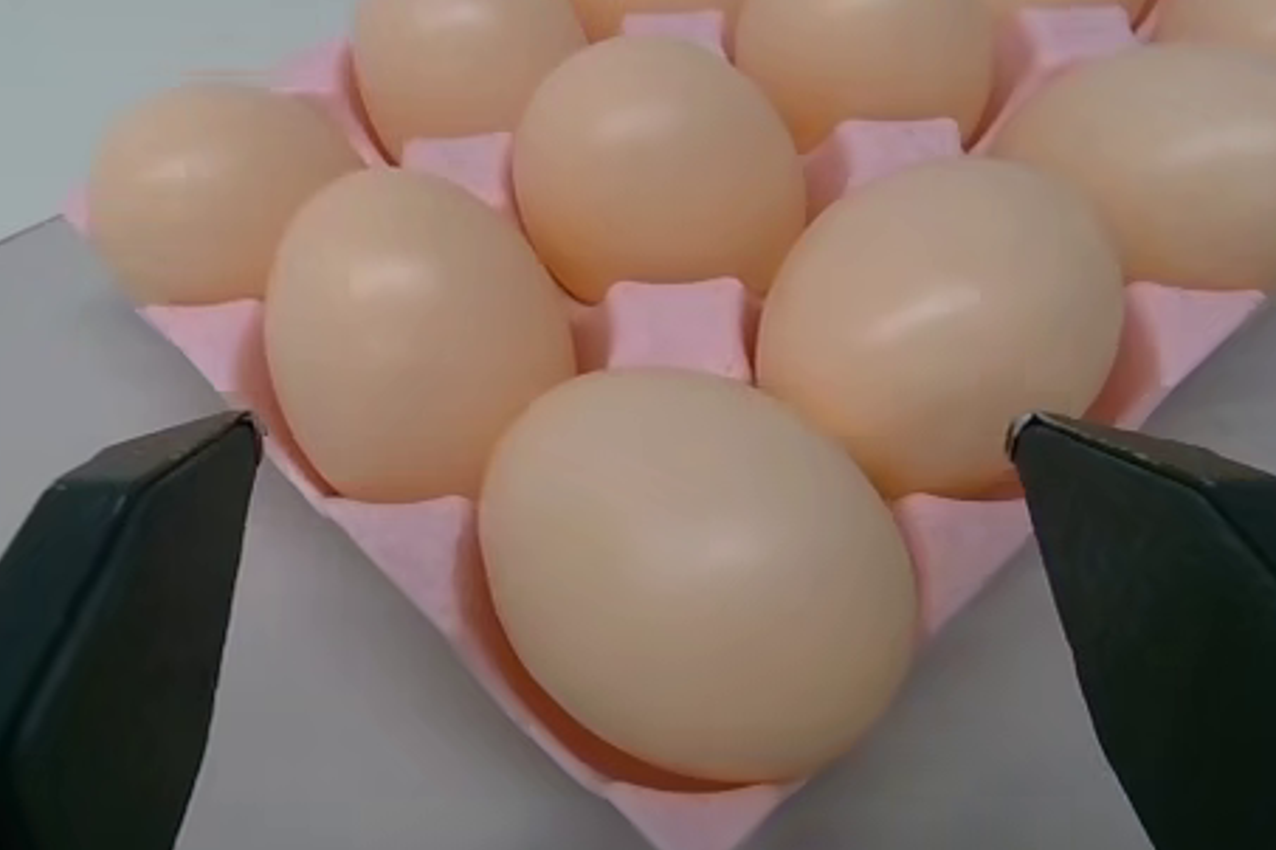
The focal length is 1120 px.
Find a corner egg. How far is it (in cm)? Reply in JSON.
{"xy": [691, 569], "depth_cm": 10.1}
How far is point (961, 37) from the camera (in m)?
0.167
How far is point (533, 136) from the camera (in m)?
0.150
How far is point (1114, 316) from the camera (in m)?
0.129
